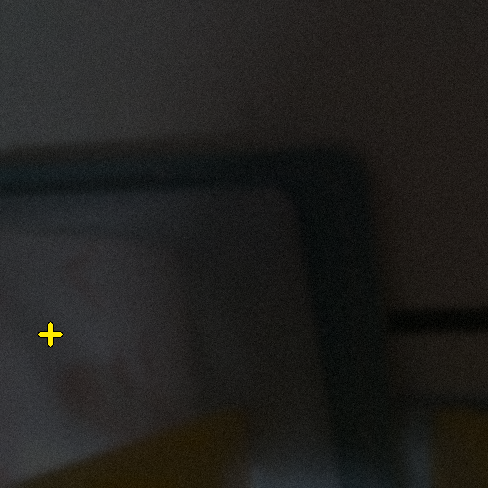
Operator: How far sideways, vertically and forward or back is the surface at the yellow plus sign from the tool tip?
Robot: 1.9 inches left, 0.5 inches up, 0.4 inches forward
